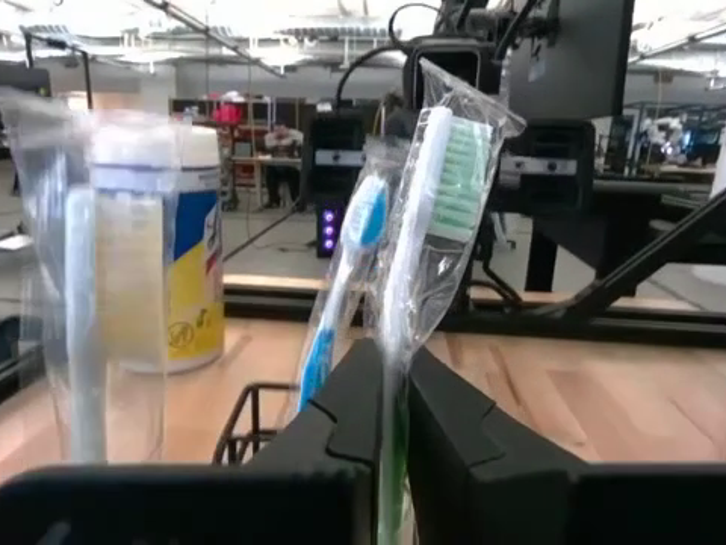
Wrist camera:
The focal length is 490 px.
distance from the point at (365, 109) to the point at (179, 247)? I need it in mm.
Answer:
197 millimeters
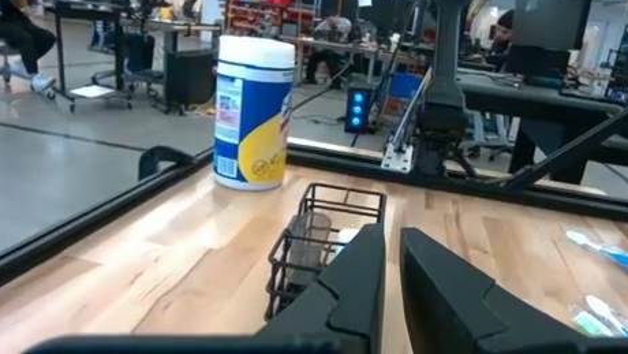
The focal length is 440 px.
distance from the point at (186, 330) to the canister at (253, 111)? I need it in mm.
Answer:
269 millimeters
